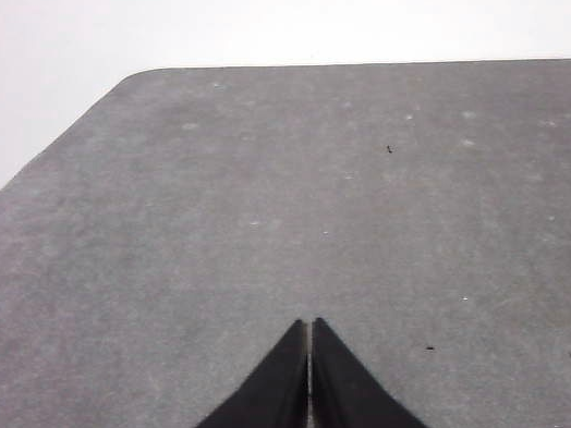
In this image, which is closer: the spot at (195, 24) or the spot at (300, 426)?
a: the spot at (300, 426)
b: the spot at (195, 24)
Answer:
a
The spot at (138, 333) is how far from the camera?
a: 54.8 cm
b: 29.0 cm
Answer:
b
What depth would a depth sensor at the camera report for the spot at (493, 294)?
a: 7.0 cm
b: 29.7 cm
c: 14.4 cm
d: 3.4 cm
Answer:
b
